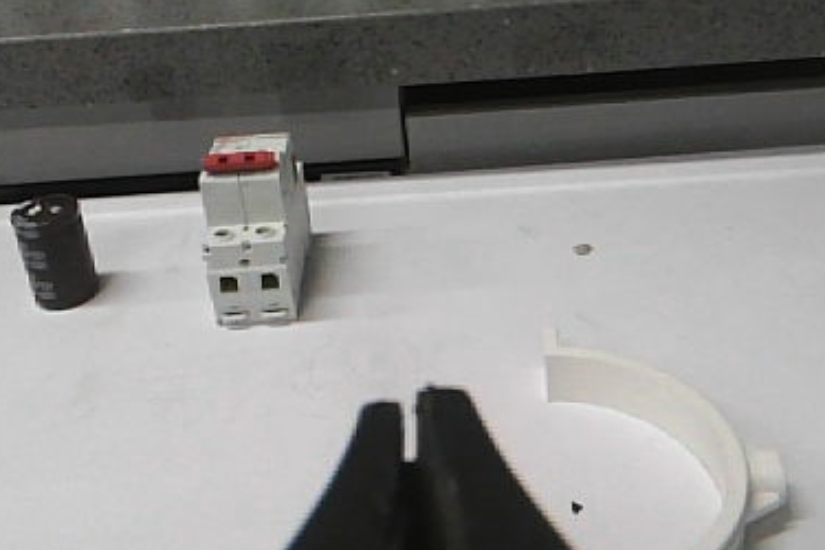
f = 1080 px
Q: If I want a cropped picture showing the cylinder near column 56, row 258 without the breaker, should I cut from the right or left side?
A: right
Q: Suppose the picture is shown in a mirror. Does the cylinder near column 56, row 258 then appear on the left?
A: no
Q: The breaker lands on which side, right or left, if the image is flipped side-to-side?
A: right
Q: With y measured upward from the image's bottom edge, is the y of the cylinder near column 56, row 258 greater than the y of the breaker?
A: no
